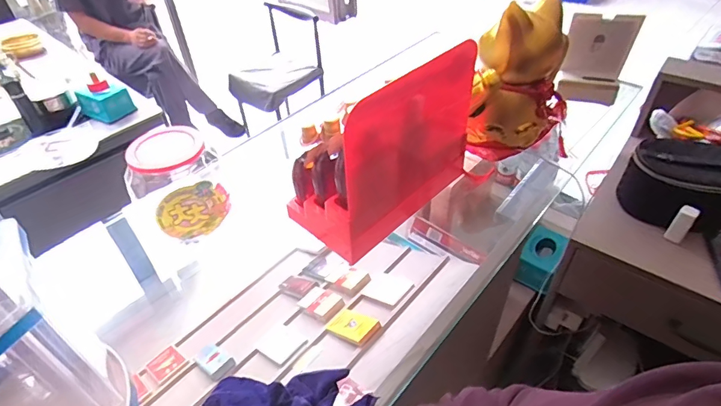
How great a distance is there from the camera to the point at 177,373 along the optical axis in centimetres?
85.7

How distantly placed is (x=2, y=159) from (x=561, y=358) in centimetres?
178.5

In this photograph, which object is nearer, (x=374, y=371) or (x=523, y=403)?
(x=523, y=403)

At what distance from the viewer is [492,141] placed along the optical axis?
787 millimetres

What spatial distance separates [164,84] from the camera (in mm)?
2282

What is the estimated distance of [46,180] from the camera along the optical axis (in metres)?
1.342

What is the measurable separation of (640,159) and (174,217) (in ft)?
2.868

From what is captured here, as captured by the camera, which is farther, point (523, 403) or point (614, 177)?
point (614, 177)

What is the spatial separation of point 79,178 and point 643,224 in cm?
156.3

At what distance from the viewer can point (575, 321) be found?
3.598 feet

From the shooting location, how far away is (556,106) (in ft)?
2.619

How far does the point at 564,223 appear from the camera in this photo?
1.342 metres

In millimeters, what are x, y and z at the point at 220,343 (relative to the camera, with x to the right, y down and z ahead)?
(-288, 288, 900)

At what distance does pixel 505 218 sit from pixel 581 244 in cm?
20.8

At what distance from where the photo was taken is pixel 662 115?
964mm

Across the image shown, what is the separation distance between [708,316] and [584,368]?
1.543ft

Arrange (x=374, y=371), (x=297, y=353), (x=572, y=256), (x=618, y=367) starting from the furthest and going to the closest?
1. (x=618, y=367)
2. (x=572, y=256)
3. (x=297, y=353)
4. (x=374, y=371)

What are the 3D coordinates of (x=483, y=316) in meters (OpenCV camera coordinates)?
(0.291, 0.269, 1.036)

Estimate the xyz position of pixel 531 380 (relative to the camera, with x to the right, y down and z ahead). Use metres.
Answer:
(0.515, 0.535, 1.320)

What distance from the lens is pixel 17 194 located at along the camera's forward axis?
129.3 centimetres

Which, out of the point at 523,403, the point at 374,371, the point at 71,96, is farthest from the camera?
the point at 71,96

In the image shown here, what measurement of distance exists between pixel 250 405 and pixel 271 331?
0.431 m

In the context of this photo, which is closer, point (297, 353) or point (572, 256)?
point (297, 353)
